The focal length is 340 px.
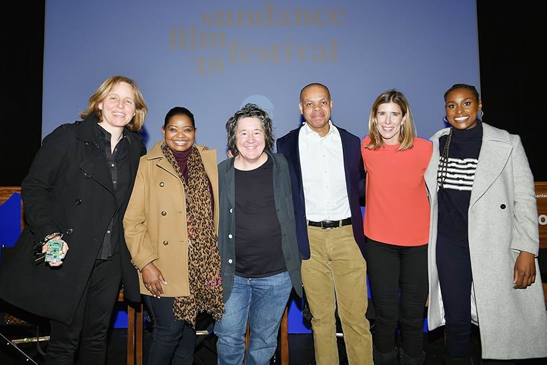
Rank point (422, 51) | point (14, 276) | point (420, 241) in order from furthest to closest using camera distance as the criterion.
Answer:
point (422, 51) → point (420, 241) → point (14, 276)

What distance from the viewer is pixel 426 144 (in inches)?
93.1

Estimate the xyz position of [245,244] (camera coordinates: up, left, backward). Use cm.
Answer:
(-36, 16, -198)

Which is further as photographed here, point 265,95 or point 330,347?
point 265,95

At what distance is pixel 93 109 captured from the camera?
2.04 metres

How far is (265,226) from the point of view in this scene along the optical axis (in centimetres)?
198

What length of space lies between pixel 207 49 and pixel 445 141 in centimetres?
271

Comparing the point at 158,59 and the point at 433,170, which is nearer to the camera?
the point at 433,170

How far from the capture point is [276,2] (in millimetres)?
3863

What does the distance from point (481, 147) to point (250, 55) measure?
2576 millimetres

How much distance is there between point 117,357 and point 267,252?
7.06 feet

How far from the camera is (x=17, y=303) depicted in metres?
1.82

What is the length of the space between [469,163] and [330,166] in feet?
2.90

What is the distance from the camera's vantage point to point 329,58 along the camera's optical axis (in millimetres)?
3811

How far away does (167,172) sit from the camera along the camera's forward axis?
205 centimetres

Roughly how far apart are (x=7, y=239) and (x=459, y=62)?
202 inches

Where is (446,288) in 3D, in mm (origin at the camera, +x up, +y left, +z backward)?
(-683, -1114, -2219)

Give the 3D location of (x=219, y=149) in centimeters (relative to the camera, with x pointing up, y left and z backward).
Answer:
(36, 60, -384)

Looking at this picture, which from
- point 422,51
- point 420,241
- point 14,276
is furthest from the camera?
point 422,51

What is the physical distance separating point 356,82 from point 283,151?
5.87 ft

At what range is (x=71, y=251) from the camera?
1855 mm

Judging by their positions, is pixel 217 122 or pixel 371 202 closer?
pixel 371 202

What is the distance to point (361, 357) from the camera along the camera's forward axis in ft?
7.41
